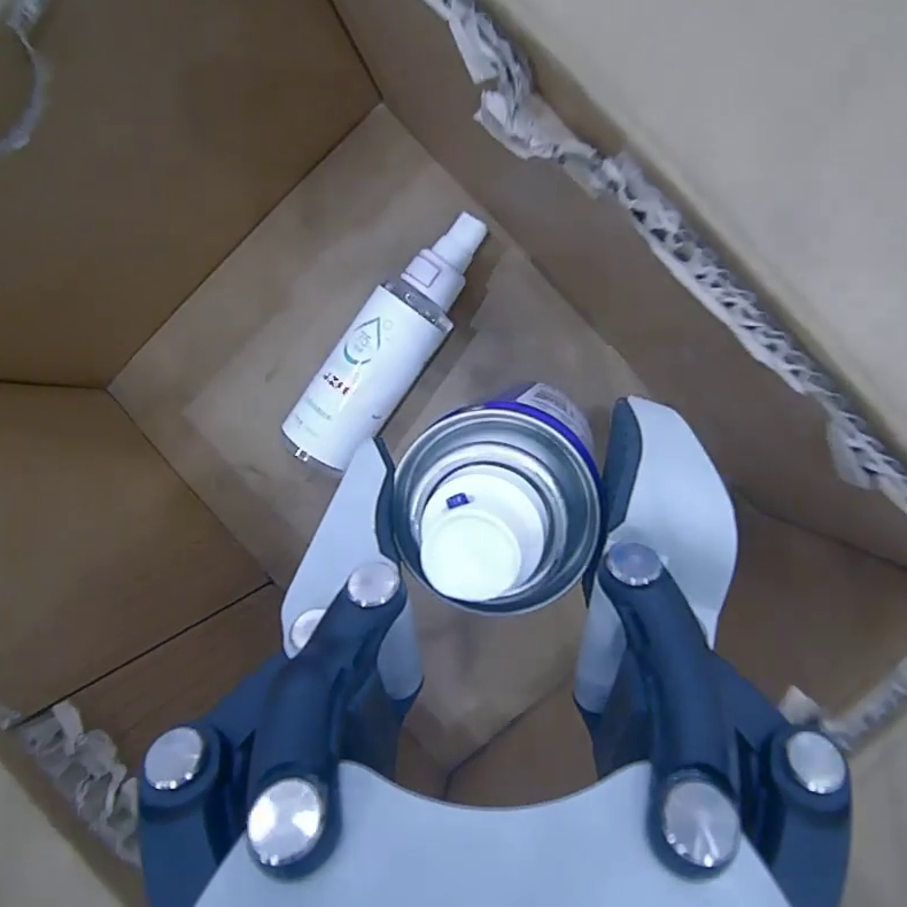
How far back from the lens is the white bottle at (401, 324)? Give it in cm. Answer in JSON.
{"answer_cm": 25.8}
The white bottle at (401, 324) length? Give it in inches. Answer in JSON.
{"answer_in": 5.6}
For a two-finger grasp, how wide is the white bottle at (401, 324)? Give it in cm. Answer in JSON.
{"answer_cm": 3.9}
